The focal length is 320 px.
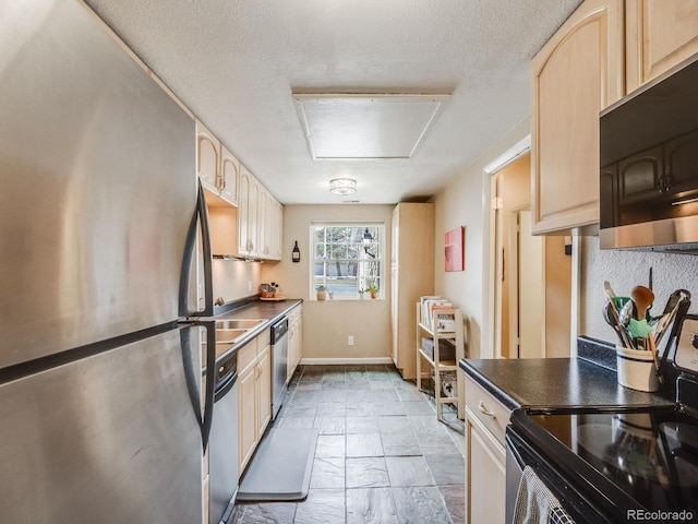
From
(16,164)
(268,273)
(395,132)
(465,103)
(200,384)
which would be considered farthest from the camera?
(268,273)

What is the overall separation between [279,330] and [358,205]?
2.35 metres

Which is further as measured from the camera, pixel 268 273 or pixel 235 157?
pixel 268 273

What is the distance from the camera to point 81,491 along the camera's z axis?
0.57m

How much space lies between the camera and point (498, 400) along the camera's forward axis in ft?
3.61

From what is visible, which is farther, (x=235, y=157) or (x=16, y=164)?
(x=235, y=157)

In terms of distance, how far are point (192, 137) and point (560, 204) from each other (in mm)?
1317

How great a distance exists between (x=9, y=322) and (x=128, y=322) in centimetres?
25

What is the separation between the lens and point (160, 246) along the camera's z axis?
2.71ft

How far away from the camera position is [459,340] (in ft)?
9.64

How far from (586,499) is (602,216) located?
28.0 inches

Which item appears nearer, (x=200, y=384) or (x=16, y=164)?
(x=16, y=164)

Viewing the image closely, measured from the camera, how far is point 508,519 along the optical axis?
97cm

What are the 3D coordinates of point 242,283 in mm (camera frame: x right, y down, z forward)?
(-1240, 248, 3768)

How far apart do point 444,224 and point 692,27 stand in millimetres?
2897

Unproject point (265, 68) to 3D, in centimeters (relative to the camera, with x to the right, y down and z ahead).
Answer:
(-38, -88, 146)

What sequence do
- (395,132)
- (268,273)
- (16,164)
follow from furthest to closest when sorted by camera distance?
1. (268,273)
2. (395,132)
3. (16,164)

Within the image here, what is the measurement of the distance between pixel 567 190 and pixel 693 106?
0.48m

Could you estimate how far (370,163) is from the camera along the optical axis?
2.76 m

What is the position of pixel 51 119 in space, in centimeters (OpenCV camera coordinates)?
(-49, -24, 53)

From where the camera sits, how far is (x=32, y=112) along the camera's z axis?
0.50m

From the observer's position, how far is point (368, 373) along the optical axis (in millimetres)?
4125

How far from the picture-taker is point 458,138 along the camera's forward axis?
2262 mm
